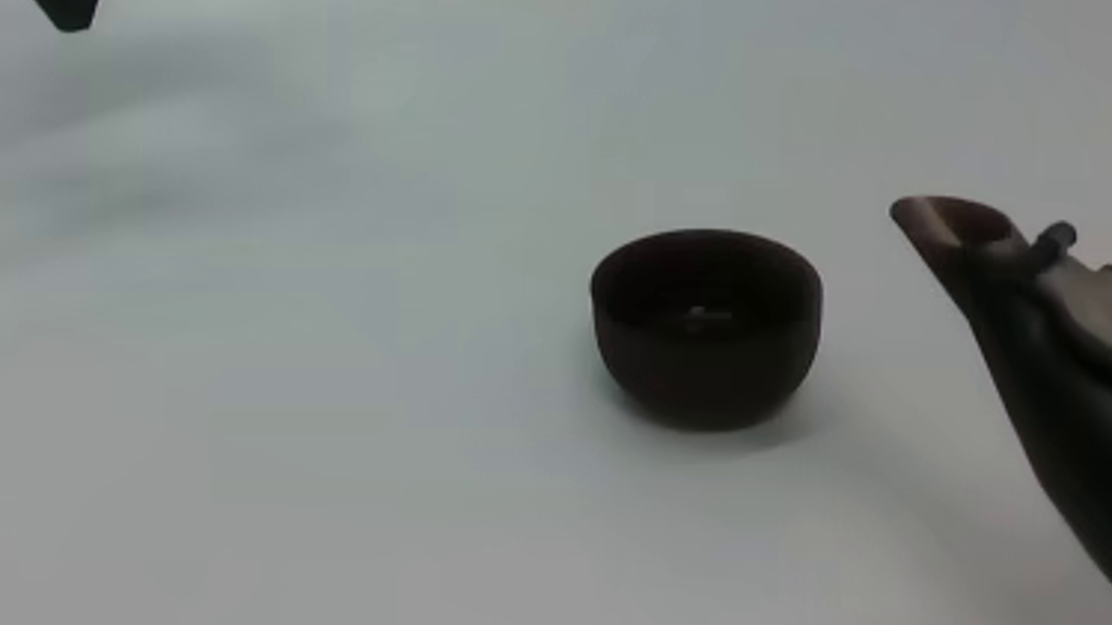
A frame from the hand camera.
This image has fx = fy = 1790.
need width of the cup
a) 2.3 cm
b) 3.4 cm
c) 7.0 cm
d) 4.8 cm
d)
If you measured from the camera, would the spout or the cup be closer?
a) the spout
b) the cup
a)
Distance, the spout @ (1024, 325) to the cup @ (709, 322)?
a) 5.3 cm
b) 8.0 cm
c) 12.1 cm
c)
